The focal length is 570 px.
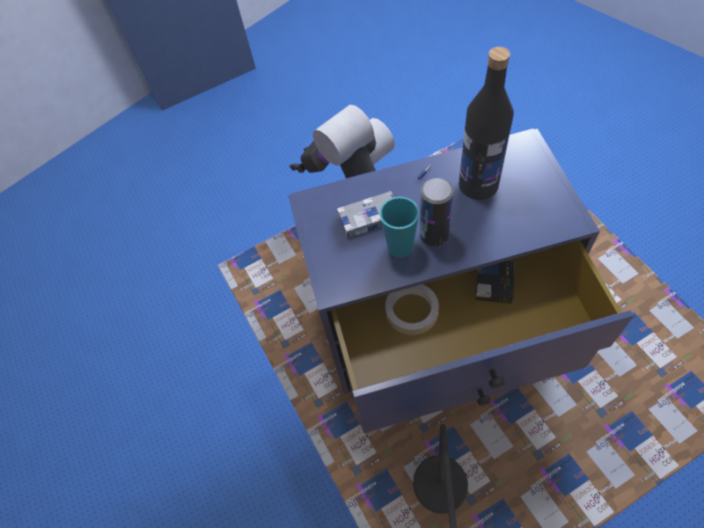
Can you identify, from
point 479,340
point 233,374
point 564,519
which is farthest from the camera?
point 233,374

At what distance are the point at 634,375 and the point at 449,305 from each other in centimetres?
53.9

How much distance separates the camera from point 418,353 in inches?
42.64

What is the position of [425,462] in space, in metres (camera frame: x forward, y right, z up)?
(1.258, 0.161, -0.434)

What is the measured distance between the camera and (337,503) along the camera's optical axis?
2.076 meters

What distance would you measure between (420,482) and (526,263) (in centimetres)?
52.0

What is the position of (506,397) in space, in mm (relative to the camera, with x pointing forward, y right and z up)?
(1334, 359, -310)

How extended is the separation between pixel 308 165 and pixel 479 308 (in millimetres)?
622

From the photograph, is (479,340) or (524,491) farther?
(524,491)

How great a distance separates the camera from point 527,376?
1.130 meters

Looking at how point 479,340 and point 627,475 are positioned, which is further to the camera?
point 627,475

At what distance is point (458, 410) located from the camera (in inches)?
52.29

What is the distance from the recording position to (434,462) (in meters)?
1.256

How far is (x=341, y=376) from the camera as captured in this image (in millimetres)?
1268

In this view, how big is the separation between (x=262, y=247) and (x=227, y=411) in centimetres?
95.9

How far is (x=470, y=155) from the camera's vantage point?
99.1cm

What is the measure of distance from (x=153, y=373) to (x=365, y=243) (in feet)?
5.492

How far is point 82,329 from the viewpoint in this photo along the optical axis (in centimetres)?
254.1

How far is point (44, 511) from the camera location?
215.1 cm

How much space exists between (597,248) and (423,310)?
2.142ft

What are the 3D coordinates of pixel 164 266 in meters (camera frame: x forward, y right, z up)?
(2.677, -0.875, -0.010)

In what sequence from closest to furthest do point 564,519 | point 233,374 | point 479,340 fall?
point 479,340 → point 564,519 → point 233,374
